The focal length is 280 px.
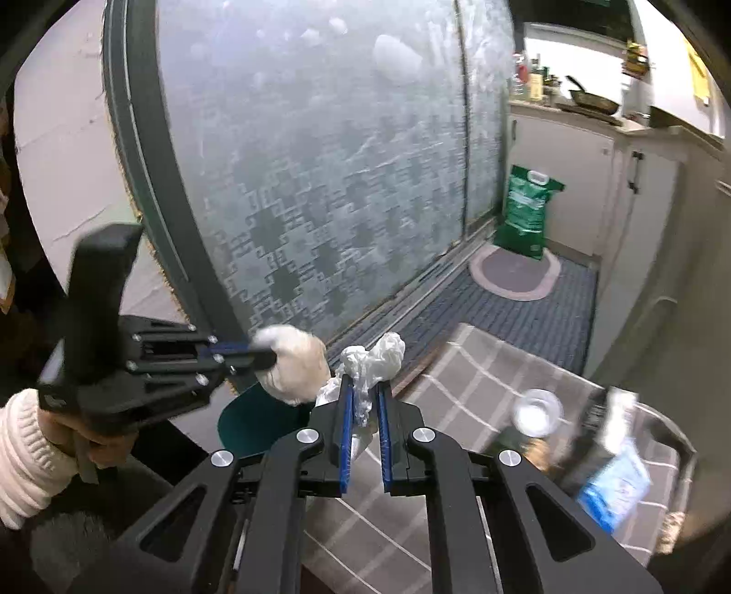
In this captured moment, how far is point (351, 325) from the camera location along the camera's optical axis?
74.4 cm

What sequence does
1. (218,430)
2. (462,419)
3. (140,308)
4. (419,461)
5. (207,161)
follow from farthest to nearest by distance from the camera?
1. (218,430)
2. (207,161)
3. (140,308)
4. (462,419)
5. (419,461)

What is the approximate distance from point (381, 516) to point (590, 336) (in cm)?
99.4

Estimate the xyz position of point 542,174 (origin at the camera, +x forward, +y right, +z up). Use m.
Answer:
(1.013, 0.829, 0.625)

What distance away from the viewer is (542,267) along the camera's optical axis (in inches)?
43.48

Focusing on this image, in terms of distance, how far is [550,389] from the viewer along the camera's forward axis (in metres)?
0.20

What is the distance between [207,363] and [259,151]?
36.3 centimetres

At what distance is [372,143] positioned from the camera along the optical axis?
1.753 ft

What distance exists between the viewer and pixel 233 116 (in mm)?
314

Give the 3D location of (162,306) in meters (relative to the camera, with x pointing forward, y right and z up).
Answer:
(0.322, -0.286, 0.002)

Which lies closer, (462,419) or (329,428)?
(329,428)

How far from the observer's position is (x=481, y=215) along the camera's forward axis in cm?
123.3

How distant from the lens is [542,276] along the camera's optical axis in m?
1.06

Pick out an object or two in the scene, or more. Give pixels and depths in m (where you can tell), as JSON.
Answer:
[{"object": "grey checked tablecloth", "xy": [457, 379], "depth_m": 0.220}, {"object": "crinkled translucent white plastic wrapper", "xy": [373, 360]}, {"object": "blue-and-white packet", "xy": [614, 489]}]

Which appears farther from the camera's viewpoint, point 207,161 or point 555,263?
point 555,263

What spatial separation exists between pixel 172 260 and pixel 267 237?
6.94 inches

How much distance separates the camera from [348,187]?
0.55 m

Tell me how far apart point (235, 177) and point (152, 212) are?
0.467 ft
